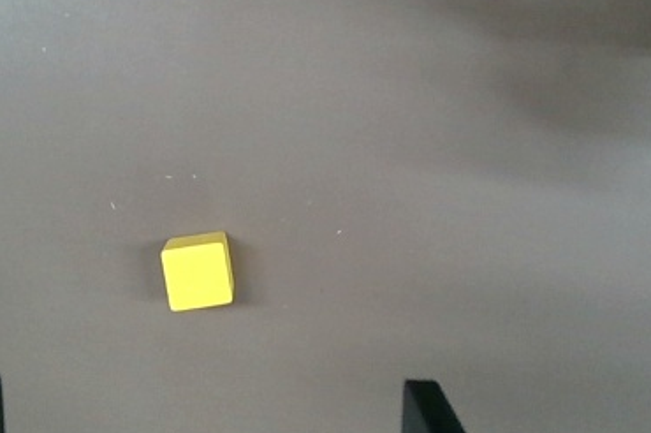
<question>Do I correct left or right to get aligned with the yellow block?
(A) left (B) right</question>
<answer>(A) left</answer>
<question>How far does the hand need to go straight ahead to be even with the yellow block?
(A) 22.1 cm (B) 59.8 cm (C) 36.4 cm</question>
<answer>(C) 36.4 cm</answer>
